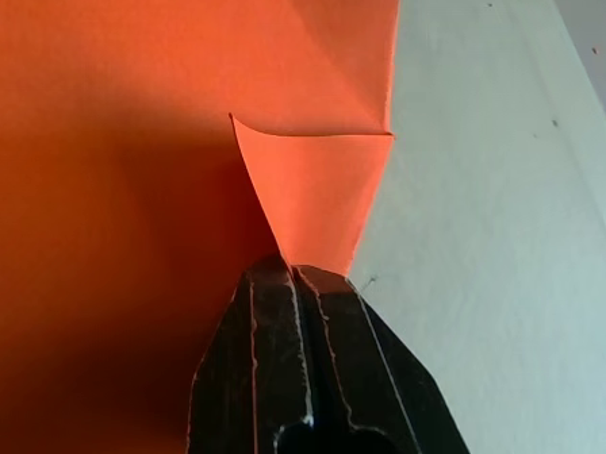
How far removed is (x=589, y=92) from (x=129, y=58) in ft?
0.74

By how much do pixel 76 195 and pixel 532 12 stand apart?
0.23 m

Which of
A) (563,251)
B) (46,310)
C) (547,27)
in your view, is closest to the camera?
(46,310)

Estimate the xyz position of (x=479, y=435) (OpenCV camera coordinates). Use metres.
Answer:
(0.042, 0.051, 0.133)

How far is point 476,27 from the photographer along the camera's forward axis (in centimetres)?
20.3

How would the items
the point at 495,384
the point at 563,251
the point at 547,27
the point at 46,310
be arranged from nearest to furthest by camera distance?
the point at 46,310 < the point at 495,384 < the point at 563,251 < the point at 547,27

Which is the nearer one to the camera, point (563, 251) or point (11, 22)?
point (11, 22)

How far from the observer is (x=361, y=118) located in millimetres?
146

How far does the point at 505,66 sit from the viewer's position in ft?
0.68

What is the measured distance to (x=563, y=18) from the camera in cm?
26.5

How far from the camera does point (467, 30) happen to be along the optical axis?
0.644 ft

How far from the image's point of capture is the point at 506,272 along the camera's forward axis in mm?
162

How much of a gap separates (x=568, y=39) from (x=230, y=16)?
198mm

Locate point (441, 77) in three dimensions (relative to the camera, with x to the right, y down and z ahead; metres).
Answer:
(0.044, -0.048, 0.173)

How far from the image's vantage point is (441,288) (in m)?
0.14

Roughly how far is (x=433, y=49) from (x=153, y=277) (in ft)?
0.41

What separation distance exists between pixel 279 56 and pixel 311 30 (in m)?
0.02

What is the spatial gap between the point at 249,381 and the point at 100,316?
0.120ft

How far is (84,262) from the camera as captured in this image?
0.09 m

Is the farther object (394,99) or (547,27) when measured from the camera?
(547,27)

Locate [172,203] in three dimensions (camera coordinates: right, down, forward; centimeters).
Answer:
(-2.5, -0.5, 10.1)

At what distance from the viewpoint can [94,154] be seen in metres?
0.10

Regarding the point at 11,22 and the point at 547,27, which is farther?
the point at 547,27
